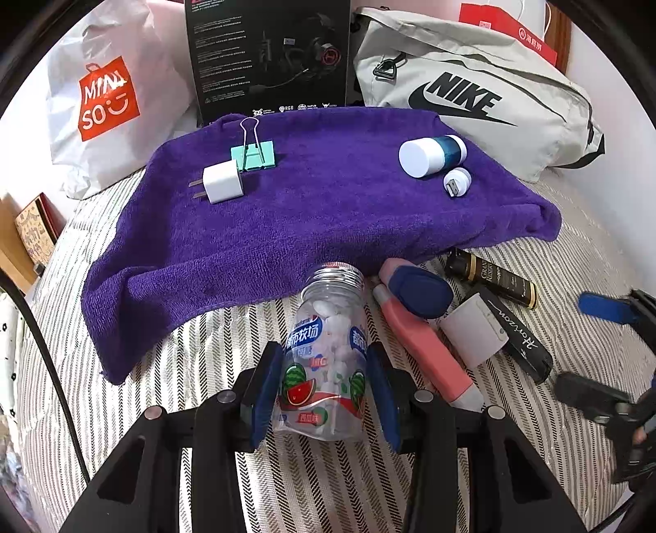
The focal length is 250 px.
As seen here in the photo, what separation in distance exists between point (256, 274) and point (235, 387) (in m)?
0.057

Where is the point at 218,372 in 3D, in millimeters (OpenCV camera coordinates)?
(-55, 46, 118)

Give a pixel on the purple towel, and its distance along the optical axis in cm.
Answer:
(328, 213), 17.7 cm

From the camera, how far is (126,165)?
222 mm

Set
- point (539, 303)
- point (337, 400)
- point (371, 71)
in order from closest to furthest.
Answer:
1. point (337, 400)
2. point (539, 303)
3. point (371, 71)

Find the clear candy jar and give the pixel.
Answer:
(328,348)

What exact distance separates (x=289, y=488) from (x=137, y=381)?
0.341 ft

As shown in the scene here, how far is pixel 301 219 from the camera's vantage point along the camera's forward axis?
0.568ft

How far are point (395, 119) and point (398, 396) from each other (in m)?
0.304

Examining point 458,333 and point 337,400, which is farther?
point 458,333

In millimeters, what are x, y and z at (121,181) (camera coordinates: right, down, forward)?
(-277, -142, 239)

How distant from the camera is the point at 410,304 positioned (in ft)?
0.369

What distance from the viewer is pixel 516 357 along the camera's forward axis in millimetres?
115

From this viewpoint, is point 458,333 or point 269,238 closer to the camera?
point 458,333

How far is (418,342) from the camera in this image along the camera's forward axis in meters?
0.117

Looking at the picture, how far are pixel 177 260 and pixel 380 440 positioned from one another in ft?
0.545

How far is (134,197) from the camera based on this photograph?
150 mm

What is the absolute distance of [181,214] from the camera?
181 mm

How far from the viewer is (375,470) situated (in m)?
0.092
